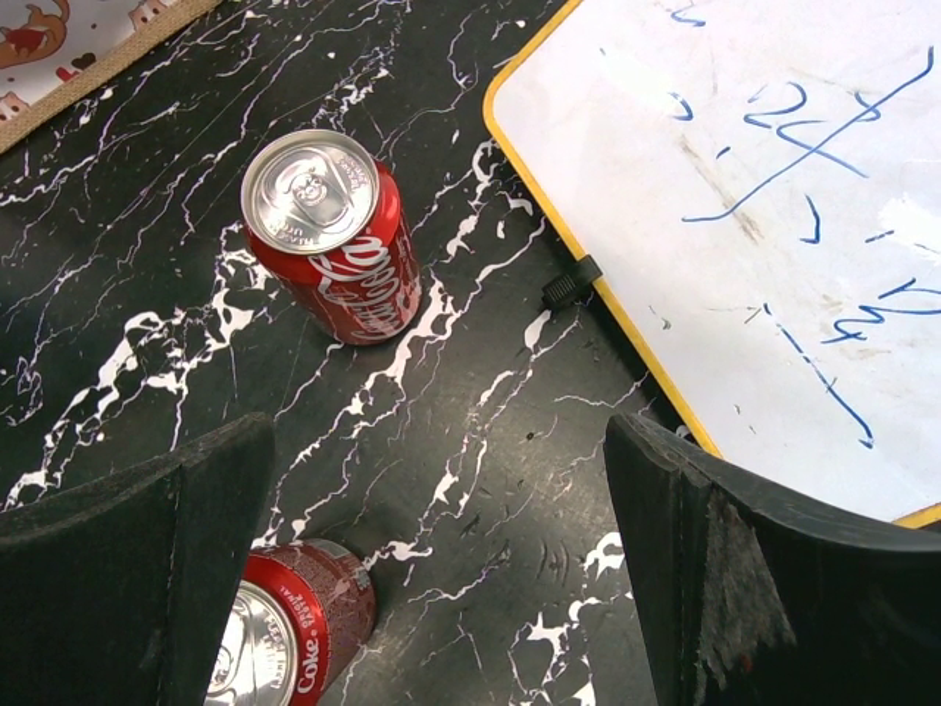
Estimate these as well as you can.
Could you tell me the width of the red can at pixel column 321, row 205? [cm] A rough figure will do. 6 cm
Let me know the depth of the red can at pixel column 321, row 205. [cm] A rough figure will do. 22 cm
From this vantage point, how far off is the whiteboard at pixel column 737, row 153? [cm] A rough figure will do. 27 cm
